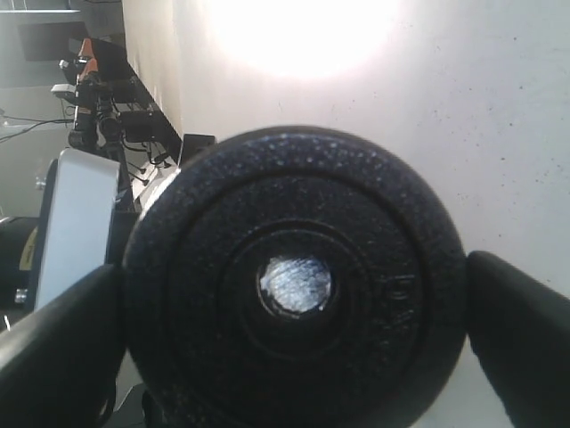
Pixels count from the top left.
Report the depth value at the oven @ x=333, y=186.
I can't see the oven here.
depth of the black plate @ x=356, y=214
3.6 inches
